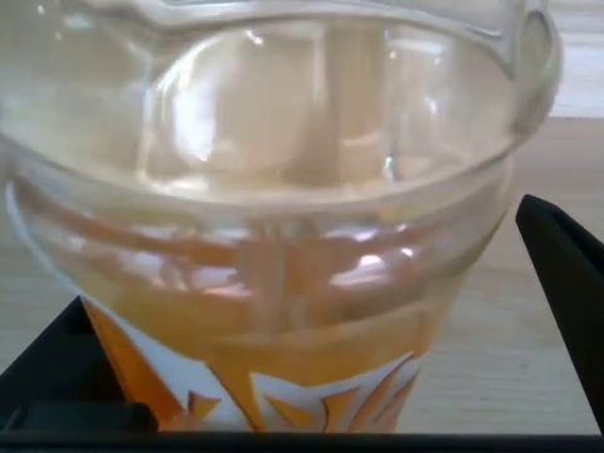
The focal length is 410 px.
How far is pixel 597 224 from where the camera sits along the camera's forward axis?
0.239 meters

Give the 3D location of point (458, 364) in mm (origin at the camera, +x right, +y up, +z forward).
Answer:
(68, -60, 173)

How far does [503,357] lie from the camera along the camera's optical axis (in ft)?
0.563

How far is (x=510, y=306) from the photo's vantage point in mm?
191

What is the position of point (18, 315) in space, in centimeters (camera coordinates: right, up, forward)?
(-13.6, -4.3, 20.9)

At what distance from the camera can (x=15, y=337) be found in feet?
0.648

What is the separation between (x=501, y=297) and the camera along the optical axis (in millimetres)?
195

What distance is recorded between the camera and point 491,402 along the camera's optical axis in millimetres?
159

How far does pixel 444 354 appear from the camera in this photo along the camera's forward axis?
178 millimetres

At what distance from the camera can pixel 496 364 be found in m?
0.170

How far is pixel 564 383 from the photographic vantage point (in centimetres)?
16.3

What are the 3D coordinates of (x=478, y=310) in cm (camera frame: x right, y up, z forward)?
(8.5, -4.0, 19.1)
